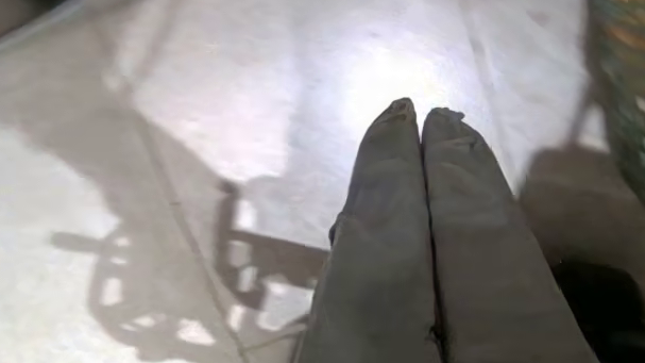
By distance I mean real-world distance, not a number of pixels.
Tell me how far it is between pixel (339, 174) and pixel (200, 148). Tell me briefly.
Around 14.3 centimeters.
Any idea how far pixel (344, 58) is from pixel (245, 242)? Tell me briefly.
roughly 21.6 centimeters
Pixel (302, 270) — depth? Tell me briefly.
Close to 73.4 centimeters.
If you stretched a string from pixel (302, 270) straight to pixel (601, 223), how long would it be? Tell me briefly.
Roughly 32.2 centimeters.
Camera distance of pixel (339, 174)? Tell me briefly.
Estimated at 71.0 centimeters.
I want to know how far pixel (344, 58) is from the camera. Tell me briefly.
It's roughly 67.9 centimeters from the lens.
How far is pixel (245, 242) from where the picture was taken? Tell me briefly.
Estimated at 72.6 centimeters.
